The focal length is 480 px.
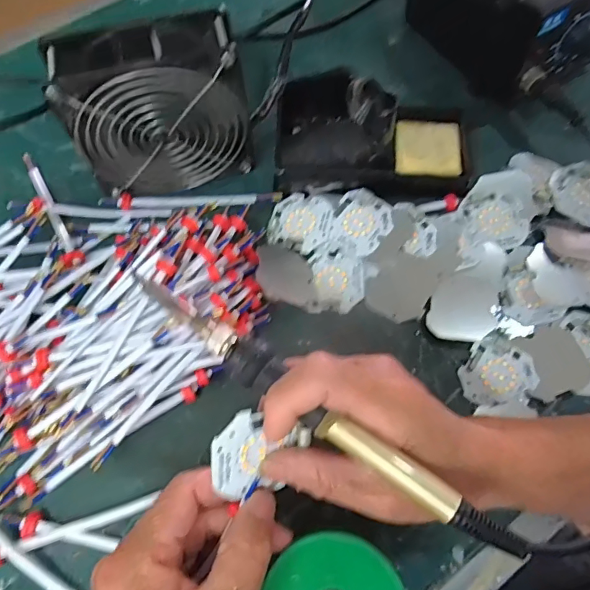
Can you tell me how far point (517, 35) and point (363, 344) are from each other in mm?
258

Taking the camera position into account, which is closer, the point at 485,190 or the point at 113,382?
the point at 113,382

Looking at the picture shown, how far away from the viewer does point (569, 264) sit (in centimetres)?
34.8

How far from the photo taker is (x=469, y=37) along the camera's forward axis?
0.393 m

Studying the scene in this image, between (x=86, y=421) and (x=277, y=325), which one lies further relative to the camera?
(x=277, y=325)

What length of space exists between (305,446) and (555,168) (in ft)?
1.027

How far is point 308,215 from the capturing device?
37.2 cm

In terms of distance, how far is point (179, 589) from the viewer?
0.201 meters

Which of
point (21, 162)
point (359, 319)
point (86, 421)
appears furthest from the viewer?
point (21, 162)

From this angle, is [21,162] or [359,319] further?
[21,162]

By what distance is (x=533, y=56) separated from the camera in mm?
370

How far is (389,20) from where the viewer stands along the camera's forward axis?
0.453 metres

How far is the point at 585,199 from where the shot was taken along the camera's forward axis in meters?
0.377

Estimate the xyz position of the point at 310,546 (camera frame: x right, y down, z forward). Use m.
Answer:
(0.007, 0.121, 0.234)

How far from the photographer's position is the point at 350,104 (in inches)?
13.05

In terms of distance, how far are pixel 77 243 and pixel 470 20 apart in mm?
354

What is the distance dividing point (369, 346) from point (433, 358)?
0.146 feet

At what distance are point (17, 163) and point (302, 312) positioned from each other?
272mm

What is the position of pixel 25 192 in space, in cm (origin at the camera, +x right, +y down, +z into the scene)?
(-21.6, -8.3, 38.9)

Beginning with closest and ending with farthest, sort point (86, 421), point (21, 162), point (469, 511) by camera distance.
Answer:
point (469, 511) → point (86, 421) → point (21, 162)

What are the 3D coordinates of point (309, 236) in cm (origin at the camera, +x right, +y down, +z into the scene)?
(1.1, -4.4, 36.6)

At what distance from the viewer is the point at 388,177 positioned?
1.245 ft

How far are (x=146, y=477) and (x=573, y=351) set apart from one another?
297mm
